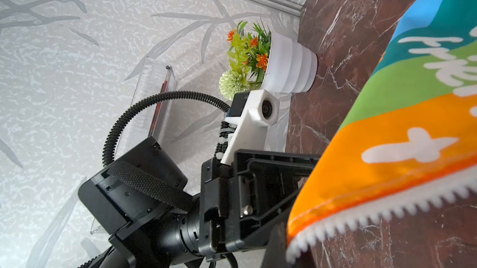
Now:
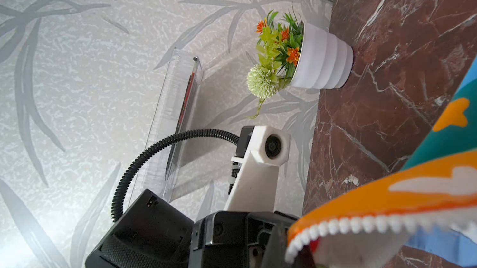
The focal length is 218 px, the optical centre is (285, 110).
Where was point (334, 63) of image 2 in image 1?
[300, 68]
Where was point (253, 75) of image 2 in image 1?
[225, 79]
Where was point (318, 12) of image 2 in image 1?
[287, 26]
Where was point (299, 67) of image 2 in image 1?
[268, 71]
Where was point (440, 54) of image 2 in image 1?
[380, 50]
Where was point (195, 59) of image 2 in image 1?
[168, 67]
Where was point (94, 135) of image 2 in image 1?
[57, 148]
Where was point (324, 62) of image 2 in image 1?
[290, 66]
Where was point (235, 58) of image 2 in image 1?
[209, 69]
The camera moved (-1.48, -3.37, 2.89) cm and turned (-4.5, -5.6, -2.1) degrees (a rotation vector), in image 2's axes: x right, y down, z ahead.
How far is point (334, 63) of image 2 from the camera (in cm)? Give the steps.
Same point in image 1: (300, 68)
Lens distortion: small
Corrected for the turn = (300, 68) rotated by (4.5, 5.6, 2.1) degrees = (324, 50)
Disparity in y = 50 - 63 = -13 px
Pixels from centre = 50 - 110 = -60 px
Depth = (focal length * move down - pixels from centre * move ahead) / disparity = (218 * (-3.37) - (-60) * 2.89) / (-13) = (-734.66 - (-173.4)) / (-13) = -561.26 / (-13) = 43.2 cm
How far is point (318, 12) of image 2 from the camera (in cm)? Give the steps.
Same point in image 1: (287, 26)
Lens distortion: small, but non-square pixels can throw off triangulation
Estimated depth: about 69.4 cm
